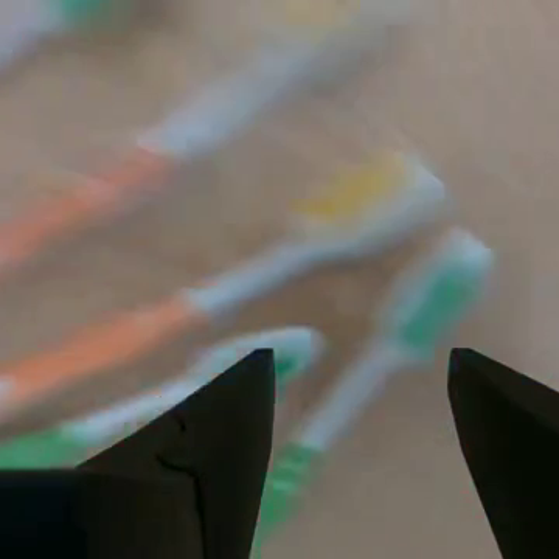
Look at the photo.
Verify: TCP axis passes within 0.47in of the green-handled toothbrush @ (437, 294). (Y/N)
N
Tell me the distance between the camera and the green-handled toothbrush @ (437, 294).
Approx. 5.1in
